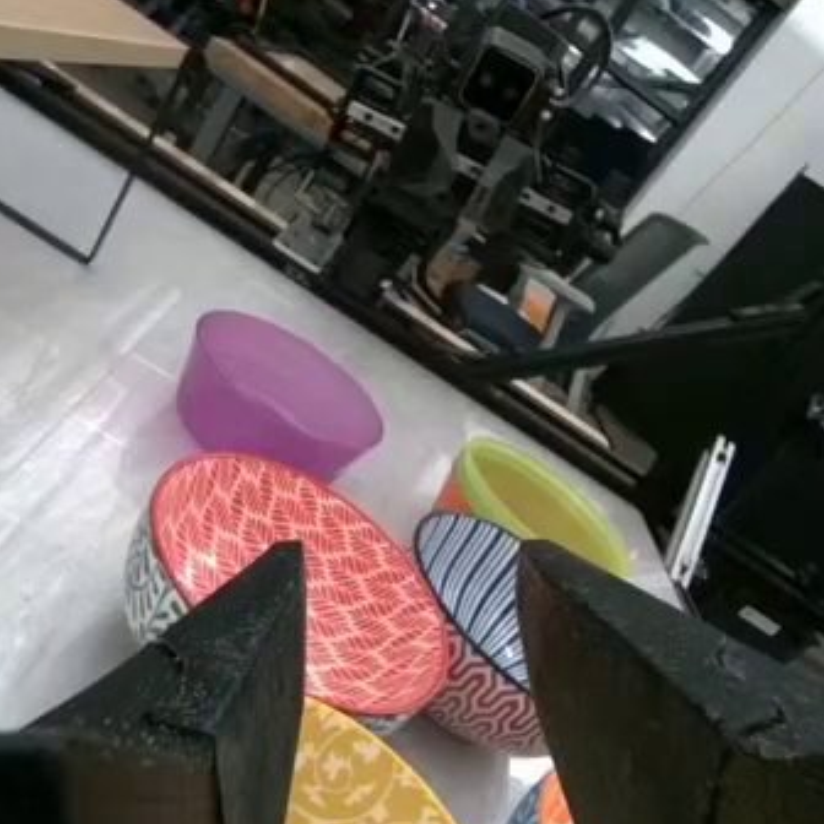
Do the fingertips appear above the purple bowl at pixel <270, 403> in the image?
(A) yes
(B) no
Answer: B
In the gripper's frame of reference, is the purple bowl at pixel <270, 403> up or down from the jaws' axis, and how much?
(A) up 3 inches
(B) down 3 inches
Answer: B
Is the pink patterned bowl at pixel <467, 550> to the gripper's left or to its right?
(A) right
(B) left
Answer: A
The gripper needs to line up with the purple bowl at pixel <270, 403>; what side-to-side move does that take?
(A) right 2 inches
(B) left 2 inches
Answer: B
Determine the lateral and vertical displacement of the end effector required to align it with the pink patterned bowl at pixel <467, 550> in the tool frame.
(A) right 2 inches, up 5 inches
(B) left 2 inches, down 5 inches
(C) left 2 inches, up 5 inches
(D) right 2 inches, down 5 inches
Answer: D
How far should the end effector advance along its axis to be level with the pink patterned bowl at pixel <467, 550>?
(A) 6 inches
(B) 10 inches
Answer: B
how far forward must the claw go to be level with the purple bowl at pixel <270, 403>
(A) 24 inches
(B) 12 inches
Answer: B
